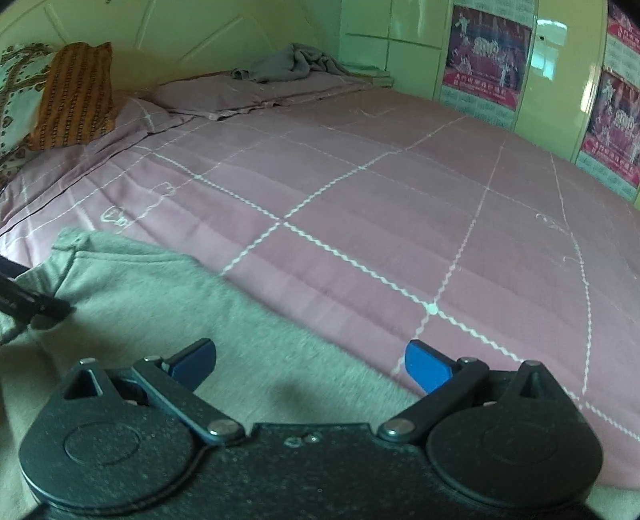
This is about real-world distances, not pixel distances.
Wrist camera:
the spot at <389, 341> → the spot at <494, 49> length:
58.7in.
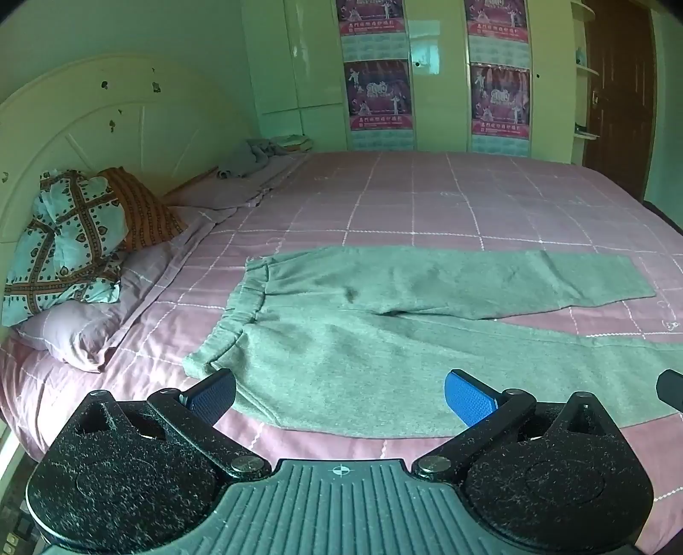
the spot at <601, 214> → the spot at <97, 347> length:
62.5in.
